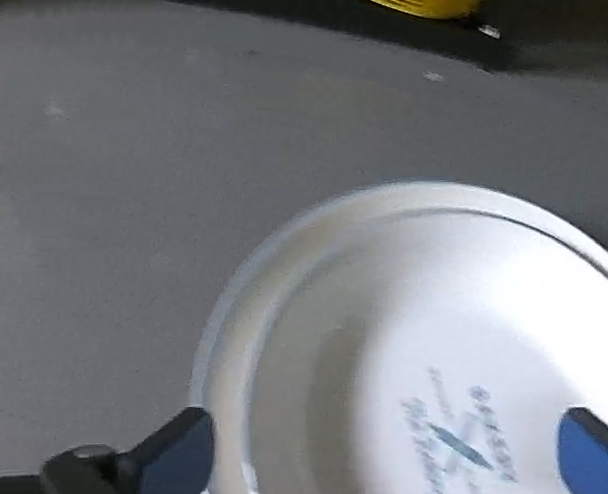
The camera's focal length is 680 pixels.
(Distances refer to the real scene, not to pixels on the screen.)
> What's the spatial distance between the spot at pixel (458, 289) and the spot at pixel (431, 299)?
1.3 centimeters
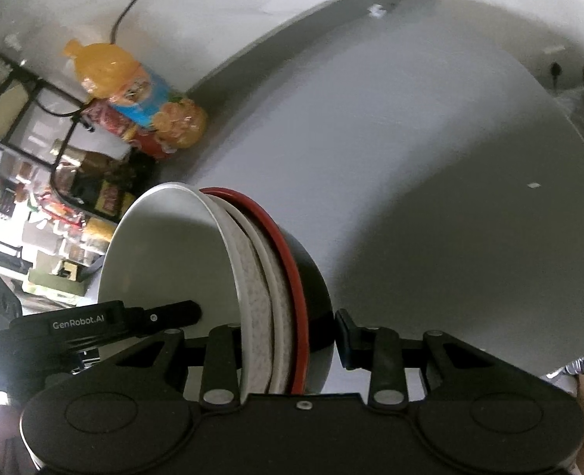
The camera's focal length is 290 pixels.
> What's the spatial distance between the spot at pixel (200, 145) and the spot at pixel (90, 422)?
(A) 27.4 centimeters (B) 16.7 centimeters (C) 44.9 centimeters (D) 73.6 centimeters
(C) 44.9 centimeters
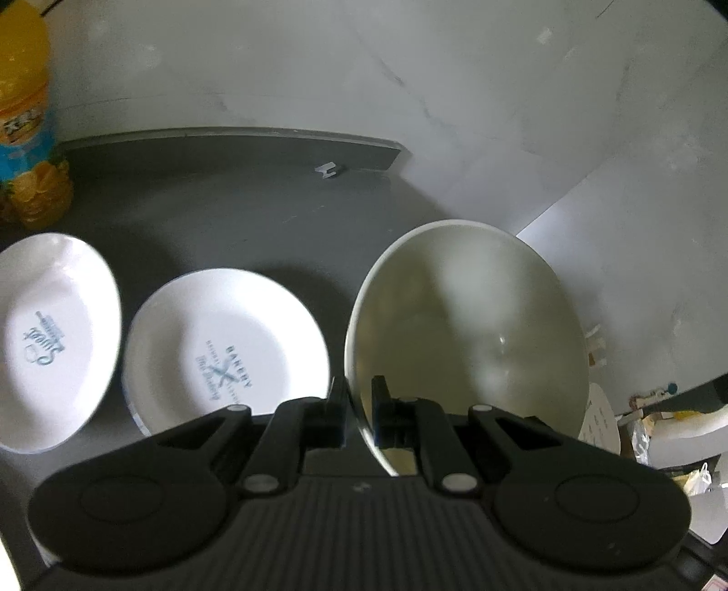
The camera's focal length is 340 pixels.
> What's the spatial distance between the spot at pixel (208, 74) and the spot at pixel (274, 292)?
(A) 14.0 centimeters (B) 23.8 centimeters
(B) 23.8 centimeters
